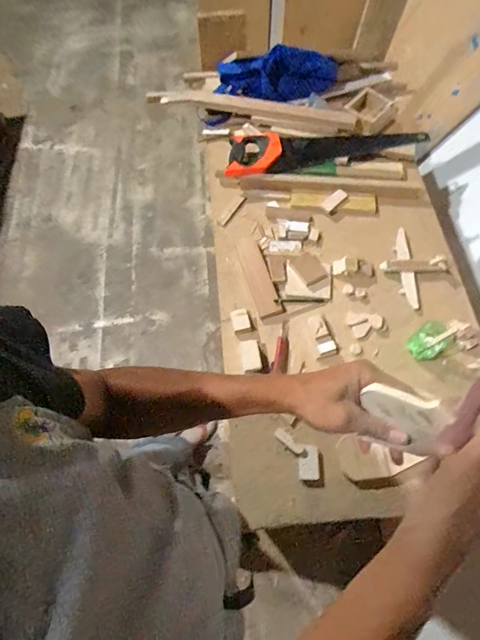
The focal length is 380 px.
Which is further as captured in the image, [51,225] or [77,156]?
[77,156]

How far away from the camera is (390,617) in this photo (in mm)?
283

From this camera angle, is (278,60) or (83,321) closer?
(278,60)

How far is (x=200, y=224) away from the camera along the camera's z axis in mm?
1905

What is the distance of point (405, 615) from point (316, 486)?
40.0 cm

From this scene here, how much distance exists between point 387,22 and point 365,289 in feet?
2.595

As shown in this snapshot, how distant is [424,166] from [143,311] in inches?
50.08

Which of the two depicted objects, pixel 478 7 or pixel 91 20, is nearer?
pixel 478 7

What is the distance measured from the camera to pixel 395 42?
1568mm

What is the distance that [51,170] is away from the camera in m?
2.023

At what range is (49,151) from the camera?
2.046 m

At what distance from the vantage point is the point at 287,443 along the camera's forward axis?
694mm

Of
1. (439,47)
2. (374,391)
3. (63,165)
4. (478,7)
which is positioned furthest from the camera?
(63,165)

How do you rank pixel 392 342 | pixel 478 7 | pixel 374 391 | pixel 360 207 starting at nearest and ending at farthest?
pixel 374 391, pixel 392 342, pixel 360 207, pixel 478 7

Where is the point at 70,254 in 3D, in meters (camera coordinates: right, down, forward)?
(-0.807, -0.313, 1.817)

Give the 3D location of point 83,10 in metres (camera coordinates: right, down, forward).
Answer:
(-0.902, -1.786, 2.201)

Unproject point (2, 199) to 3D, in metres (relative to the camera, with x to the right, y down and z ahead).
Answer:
(-1.217, -0.619, 1.957)

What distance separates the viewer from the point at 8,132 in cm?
207.9

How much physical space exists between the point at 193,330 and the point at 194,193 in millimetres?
745

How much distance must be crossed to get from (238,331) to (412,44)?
5.014ft

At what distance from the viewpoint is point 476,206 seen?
4.038 ft

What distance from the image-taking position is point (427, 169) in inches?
54.01

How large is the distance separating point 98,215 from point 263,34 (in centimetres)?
143.4
